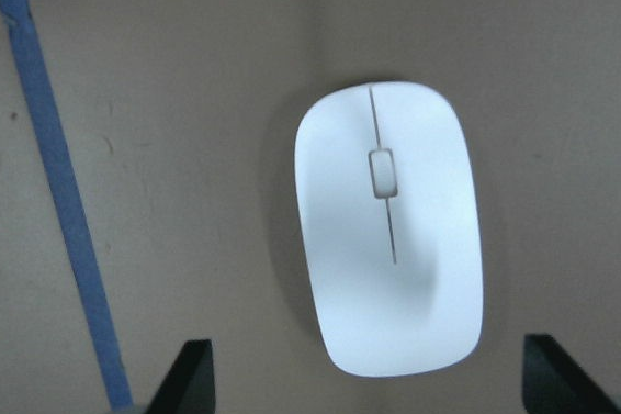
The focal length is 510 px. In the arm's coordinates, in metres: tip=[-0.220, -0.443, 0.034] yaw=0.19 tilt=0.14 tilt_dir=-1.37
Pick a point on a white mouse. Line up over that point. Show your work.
White mouse: pixel (386, 200)
Spot straight below the gripper: (361, 321)
Gap right in the image ≈ 0.008 m
Gap up in the image ≈ 0.045 m
Image right, in the arm's axes = (cos(yaw), sin(yaw)) = (cos(0.19), sin(0.19)) = (0.982, 0.189)
Image up, in the arm's axes = (-sin(yaw), cos(yaw)) = (-0.189, 0.982)
Move = gap right × image right + gap up × image up = 0.008 × (0.982, 0.189) + 0.045 × (-0.189, 0.982) = (-0.001, 0.046) m
Target = tip + move = (-0.220, -0.443) + (-0.001, 0.046) = (-0.221, -0.397) m
Length of the move = √((-0.001)² + 0.046²) = 0.046 m
Lined up before moving (within 0.02 m)? 0.046 ≥ 0.02, so no
